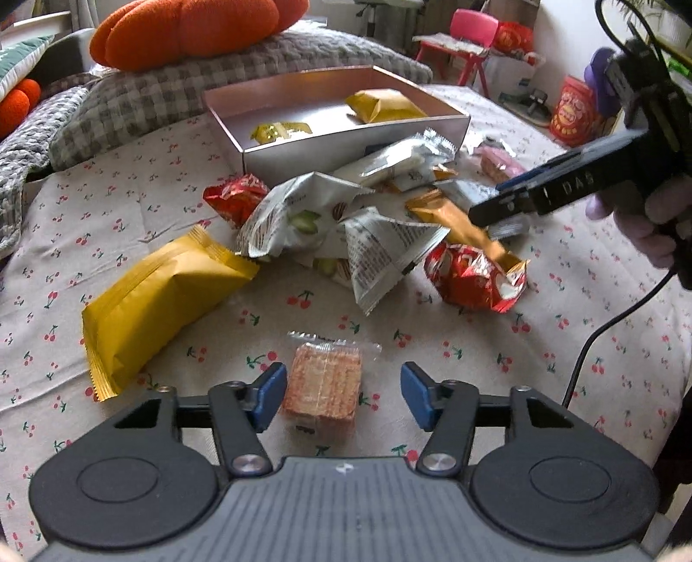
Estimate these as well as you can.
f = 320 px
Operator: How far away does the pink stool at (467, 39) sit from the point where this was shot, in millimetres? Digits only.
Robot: 1240
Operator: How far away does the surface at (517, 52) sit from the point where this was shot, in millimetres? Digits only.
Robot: 1139
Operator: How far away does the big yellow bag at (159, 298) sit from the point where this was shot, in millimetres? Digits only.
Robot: 153
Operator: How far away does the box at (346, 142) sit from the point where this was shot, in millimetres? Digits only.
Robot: 253
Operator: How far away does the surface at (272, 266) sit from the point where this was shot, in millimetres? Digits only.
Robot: 217
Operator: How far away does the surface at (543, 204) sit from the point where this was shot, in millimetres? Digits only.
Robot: 158
